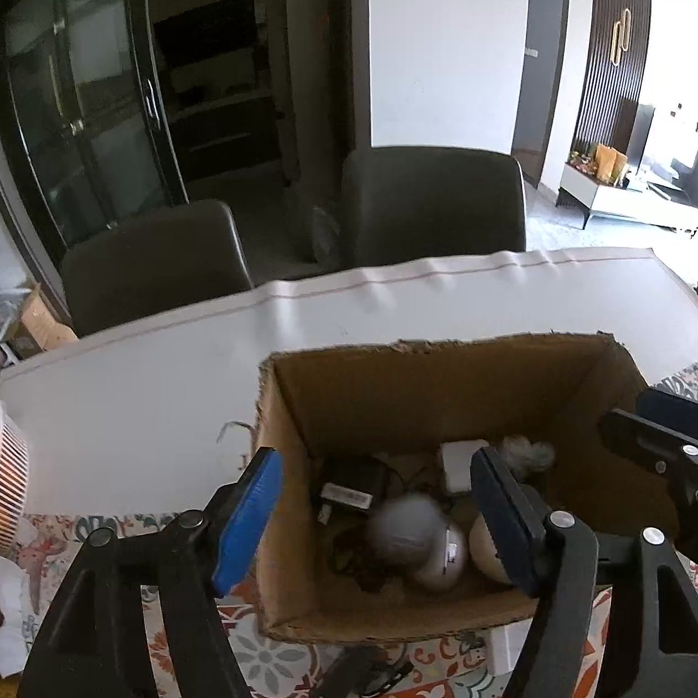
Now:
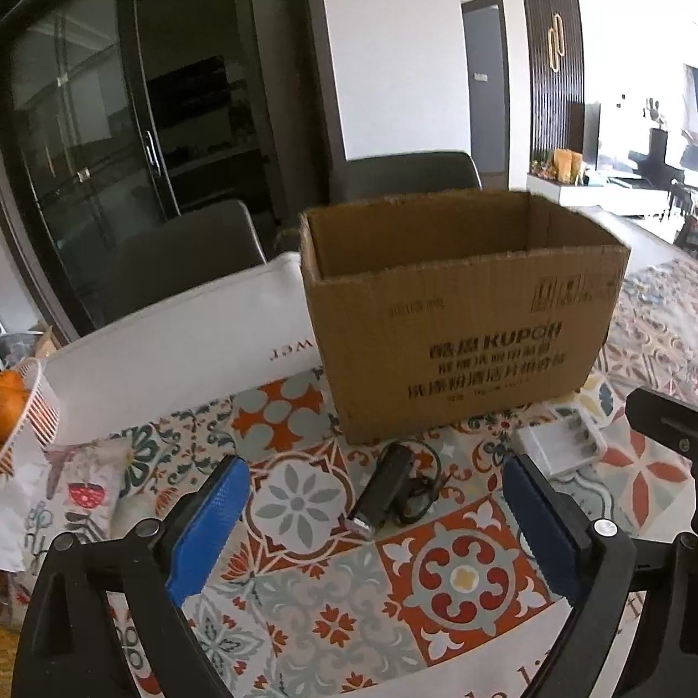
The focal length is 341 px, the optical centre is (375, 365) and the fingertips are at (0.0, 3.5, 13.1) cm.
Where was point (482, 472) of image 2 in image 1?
[446, 658]
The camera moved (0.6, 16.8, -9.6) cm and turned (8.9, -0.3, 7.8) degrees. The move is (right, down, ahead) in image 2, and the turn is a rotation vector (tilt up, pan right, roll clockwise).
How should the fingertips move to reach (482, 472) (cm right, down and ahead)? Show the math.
In image 1: (446, 658)
Lens distortion: too large to triangulate
Estimated depth ≈ 25.1 cm
Right of the camera ≈ 8.5 cm
Down from the camera ≈ 8.5 cm
Offset = (right, down, depth) − fingertips = (8.5, 8.5, 25.1) − (0.0, 3.5, 13.1) = (8.5, 5.0, 12.0) cm
If I closed now, would that point be between the fingertips? no
